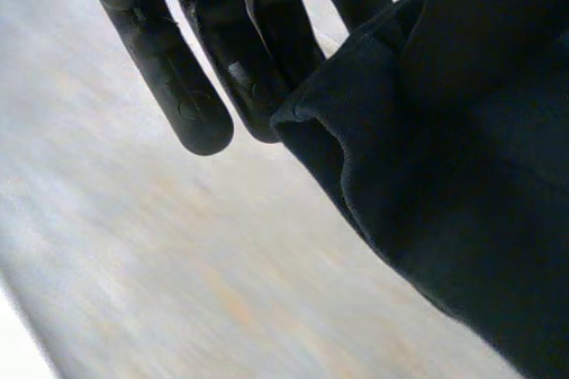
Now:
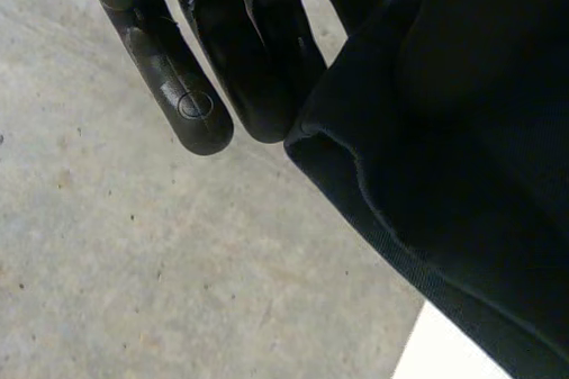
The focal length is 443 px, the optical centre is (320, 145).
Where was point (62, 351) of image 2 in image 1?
out of view
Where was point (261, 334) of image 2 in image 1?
out of view
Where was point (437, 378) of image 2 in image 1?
out of view
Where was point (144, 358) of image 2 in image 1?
out of view
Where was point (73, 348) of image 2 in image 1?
out of view
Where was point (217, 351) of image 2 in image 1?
out of view
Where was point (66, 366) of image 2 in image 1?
out of view
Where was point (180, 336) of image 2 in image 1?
out of view
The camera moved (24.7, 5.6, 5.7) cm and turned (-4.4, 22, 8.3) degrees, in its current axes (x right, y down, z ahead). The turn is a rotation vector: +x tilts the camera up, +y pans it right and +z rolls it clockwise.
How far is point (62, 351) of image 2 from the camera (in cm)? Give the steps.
In image 1: out of view, so can't triangulate
Depth by eye ~ 42.3 cm
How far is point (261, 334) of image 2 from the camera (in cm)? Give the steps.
In image 1: out of view, so can't triangulate
Depth by eye ~ 44.5 cm
